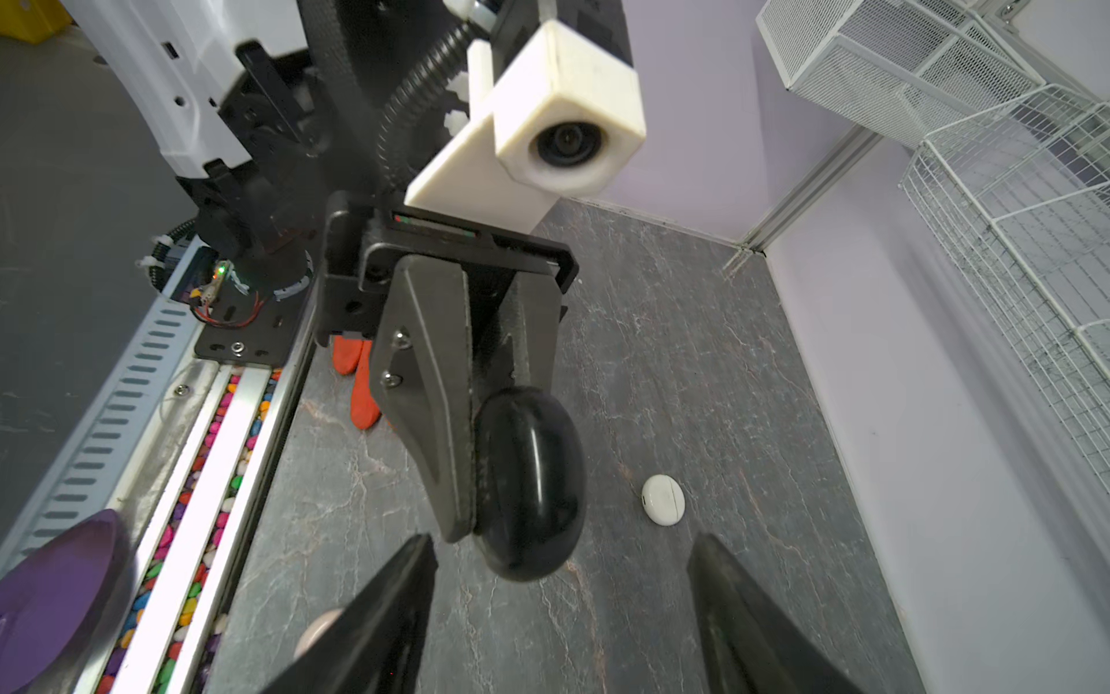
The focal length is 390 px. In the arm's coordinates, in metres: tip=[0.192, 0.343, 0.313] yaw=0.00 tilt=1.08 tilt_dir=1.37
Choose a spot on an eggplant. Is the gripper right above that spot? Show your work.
Eggplant: at (528, 480)
Going straight down, the gripper lands at: (550, 557)
Offset right in the image ≈ -0.008 m
Offset up in the image ≈ 0.016 m
Image right, in the arm's axes = (cos(yaw), sin(yaw)) = (cos(0.00), sin(0.00)) = (1.000, 0.000)
Image up, in the arm's axes = (-sin(yaw), cos(yaw)) = (0.000, 1.000)
Move = offset right × image right + offset up × image up = -0.008 × (1.000, 0.000) + 0.016 × (0.000, 1.000) = (-0.008, 0.016) m
Goal = tip + move = (0.192, 0.343) + (-0.008, 0.016) = (0.184, 0.359) m
Length of the move = √((-0.008)² + 0.016²) = 0.018 m
Lined up (within 0.02 m)? 0.018 < 0.02, so yes
